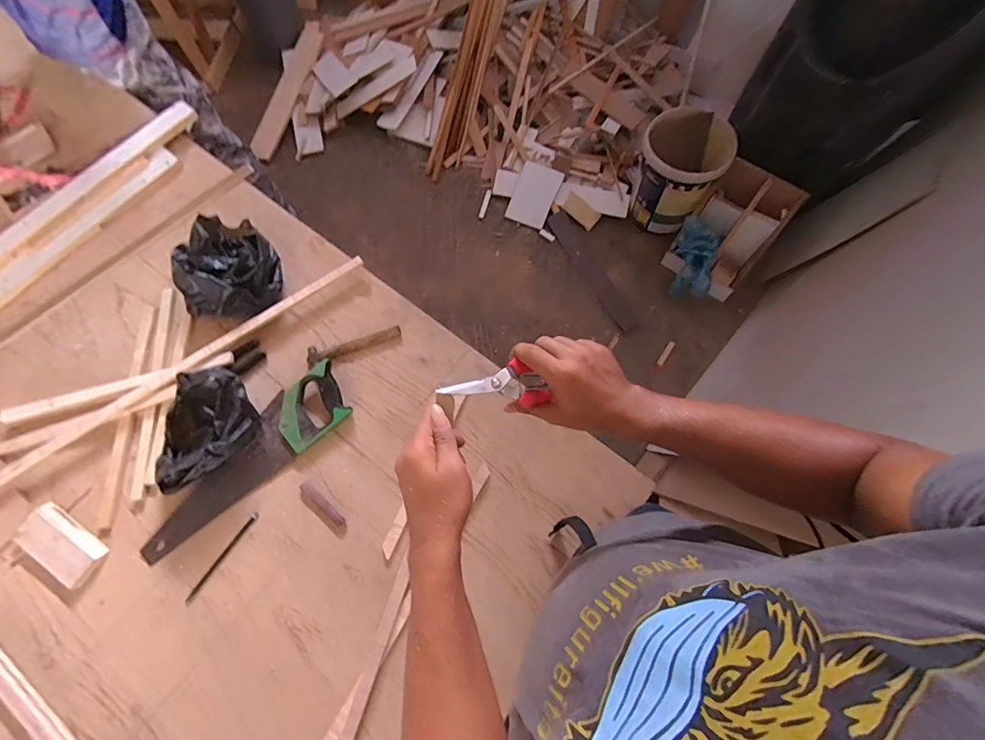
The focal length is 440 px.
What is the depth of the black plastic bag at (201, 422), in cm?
80.1
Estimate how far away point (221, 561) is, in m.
0.772
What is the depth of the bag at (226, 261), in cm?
90.7
